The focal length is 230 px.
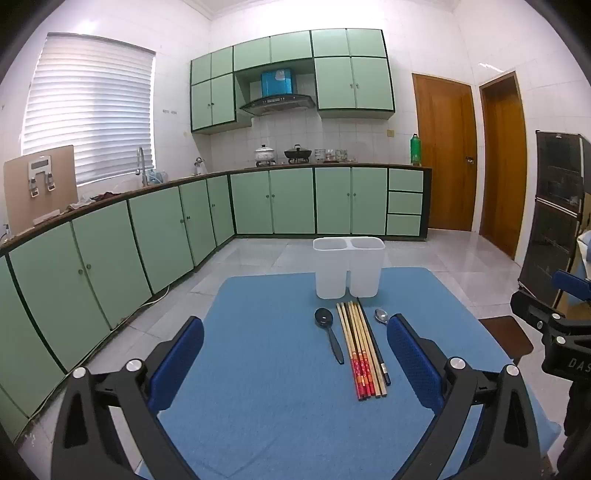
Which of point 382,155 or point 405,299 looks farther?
point 382,155

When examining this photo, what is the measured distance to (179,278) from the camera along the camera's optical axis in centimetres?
168.7

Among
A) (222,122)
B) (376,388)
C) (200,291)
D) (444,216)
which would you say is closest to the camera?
(376,388)

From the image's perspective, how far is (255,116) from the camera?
2451mm

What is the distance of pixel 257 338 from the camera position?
392 mm

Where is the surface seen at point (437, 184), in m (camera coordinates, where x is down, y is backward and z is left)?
(-0.816, -2.281, -1.734)

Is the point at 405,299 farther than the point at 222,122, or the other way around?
the point at 222,122

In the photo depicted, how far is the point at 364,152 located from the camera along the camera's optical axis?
236.6cm

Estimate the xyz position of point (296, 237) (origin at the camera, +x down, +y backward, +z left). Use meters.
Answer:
(-0.140, -2.438, -0.017)

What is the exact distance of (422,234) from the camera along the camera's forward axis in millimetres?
2084

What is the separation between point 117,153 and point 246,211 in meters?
1.515

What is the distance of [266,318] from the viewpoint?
0.445 m

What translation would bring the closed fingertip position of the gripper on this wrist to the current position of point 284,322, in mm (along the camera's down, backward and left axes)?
(106, -299, 20)

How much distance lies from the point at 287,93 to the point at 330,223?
1.441 metres

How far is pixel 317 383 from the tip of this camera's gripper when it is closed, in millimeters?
230

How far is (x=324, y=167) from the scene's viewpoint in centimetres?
206.7

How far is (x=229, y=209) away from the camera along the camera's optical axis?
2.382 metres

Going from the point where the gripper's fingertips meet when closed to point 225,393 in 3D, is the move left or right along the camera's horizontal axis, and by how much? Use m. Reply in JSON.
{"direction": "left", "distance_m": 0.102}

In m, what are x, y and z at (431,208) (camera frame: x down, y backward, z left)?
(-0.530, -2.415, -1.700)

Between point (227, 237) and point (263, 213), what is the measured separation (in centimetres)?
46.5

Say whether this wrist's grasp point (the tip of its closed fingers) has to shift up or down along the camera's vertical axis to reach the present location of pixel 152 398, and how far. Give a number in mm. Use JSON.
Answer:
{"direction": "down", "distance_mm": 17}

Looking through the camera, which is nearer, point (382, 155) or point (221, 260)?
point (221, 260)

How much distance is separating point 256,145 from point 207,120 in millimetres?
717

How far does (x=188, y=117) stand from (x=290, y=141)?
1.312 metres

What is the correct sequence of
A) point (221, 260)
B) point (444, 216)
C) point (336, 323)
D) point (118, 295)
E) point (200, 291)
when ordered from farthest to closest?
point (444, 216) > point (221, 260) > point (200, 291) > point (118, 295) > point (336, 323)

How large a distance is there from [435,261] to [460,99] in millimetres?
2143

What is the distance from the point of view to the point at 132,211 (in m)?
1.129
